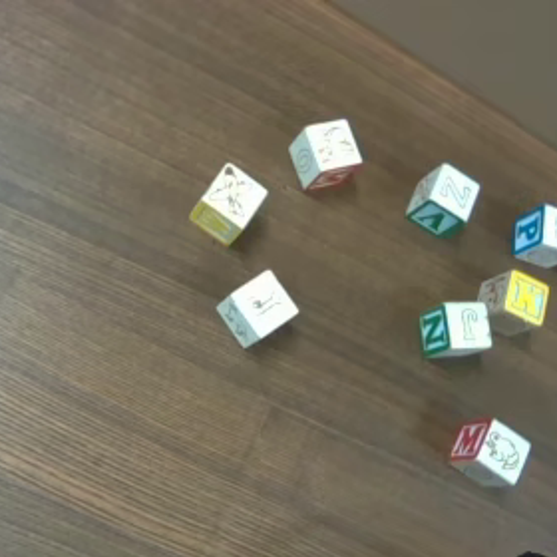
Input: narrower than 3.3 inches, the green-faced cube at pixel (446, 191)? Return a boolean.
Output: true
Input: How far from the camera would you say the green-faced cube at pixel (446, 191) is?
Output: 16.1 inches
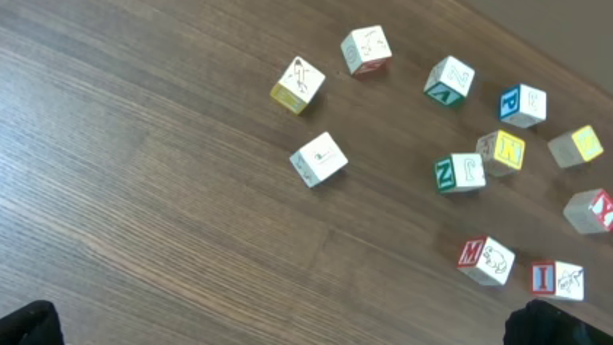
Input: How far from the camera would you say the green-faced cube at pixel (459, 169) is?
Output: 15.9 inches
